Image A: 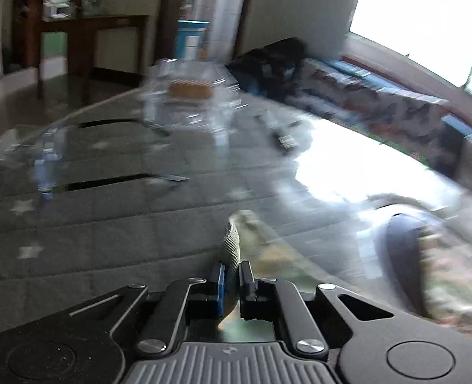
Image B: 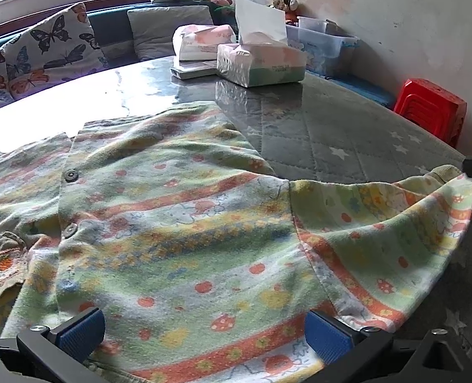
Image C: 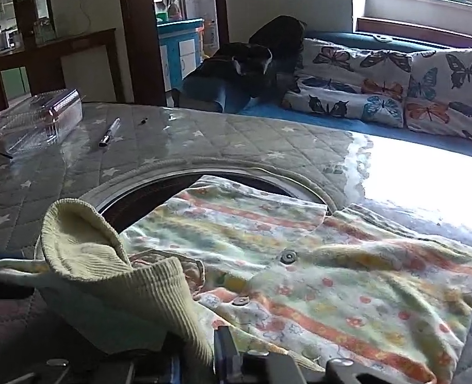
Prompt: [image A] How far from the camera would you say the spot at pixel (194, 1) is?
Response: Approximately 3.30 metres.

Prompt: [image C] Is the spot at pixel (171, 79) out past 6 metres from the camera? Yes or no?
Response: No.

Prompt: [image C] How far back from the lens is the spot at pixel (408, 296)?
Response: Approximately 0.27 metres.

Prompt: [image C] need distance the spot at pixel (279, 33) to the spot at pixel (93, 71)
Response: Approximately 1.71 metres.

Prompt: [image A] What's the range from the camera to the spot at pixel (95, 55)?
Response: Approximately 2.43 metres.

